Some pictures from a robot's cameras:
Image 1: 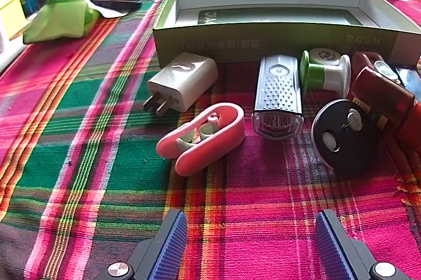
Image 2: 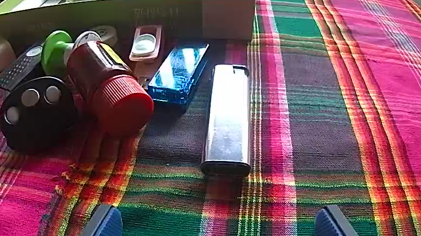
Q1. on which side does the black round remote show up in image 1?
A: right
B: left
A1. A

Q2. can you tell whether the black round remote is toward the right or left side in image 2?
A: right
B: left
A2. B

